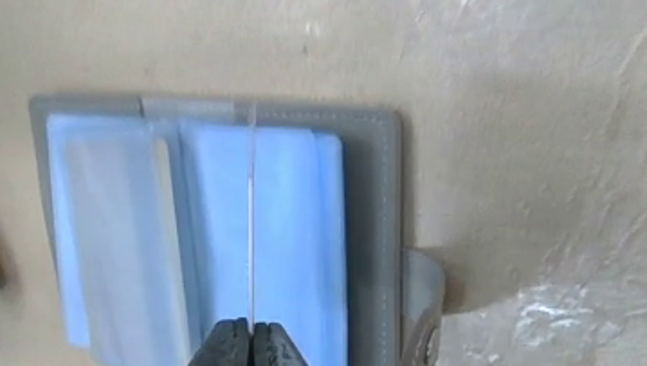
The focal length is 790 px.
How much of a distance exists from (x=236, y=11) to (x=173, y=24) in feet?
0.091

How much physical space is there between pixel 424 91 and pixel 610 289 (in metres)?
0.071

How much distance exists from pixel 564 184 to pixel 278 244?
88 mm

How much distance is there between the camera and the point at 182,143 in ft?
0.857

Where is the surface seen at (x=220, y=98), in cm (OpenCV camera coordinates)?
(-3.5, -2.8, 26.1)

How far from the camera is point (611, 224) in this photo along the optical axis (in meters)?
0.201

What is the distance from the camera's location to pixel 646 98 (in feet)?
0.625

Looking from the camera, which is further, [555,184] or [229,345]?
[555,184]

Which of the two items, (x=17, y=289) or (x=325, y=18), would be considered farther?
(x=17, y=289)

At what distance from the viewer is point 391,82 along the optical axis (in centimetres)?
22.5

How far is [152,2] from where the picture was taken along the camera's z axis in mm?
268

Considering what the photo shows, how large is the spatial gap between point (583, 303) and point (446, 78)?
0.070m

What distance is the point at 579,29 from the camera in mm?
195

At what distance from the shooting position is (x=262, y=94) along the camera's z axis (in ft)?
0.824

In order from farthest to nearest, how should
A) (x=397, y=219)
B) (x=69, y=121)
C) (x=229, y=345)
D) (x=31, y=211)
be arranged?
(x=31, y=211) > (x=69, y=121) > (x=397, y=219) > (x=229, y=345)

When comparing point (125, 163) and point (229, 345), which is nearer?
point (229, 345)

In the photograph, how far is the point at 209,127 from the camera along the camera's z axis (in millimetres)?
258

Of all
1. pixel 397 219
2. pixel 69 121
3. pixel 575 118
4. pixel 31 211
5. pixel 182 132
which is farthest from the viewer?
pixel 31 211

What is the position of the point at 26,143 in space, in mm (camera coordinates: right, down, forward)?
(-127, -17, 324)

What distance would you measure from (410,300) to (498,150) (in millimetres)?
54

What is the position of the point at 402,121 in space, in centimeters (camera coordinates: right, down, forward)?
(2.2, -1.7, 22.6)

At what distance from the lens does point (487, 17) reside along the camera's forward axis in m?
0.207

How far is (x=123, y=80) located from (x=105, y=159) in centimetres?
3.2
